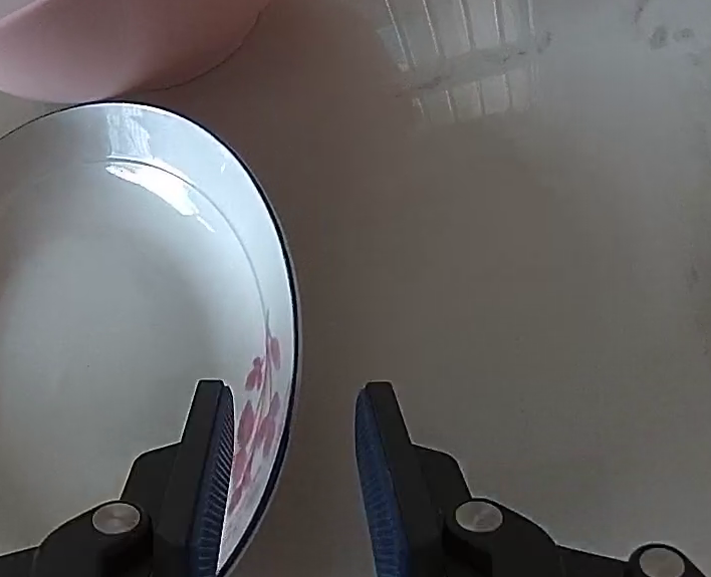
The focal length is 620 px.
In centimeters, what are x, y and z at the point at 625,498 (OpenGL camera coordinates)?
(6.3, -4.9, -12.9)

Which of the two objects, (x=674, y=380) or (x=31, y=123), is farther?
(x=31, y=123)

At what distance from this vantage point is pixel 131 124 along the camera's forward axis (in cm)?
17.0

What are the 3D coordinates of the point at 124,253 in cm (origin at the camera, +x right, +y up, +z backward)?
(-7.4, 1.1, -18.8)

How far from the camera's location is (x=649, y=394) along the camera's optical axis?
136mm

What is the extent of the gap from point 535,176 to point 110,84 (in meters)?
0.124

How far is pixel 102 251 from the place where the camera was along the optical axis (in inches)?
7.54

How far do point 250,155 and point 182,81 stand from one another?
0.033m

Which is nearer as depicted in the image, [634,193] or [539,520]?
[539,520]

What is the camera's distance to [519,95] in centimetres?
17.3

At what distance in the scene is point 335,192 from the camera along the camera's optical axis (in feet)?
0.581

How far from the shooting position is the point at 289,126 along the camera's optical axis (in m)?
0.190

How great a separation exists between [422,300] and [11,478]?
140 mm

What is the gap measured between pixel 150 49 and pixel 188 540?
0.420 feet

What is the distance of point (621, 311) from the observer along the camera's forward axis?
5.69 inches

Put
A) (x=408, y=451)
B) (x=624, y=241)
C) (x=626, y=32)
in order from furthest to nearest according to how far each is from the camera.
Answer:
(x=626, y=32) > (x=624, y=241) > (x=408, y=451)

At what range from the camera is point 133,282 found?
0.184 m

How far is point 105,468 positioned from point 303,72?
0.141m

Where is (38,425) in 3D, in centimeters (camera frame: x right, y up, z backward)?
(-10.0, -4.6, -17.5)

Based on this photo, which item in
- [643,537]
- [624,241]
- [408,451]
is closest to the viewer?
[408,451]

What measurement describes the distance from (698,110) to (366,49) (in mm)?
109

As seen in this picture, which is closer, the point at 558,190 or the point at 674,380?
the point at 674,380

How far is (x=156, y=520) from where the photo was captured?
0.079 meters
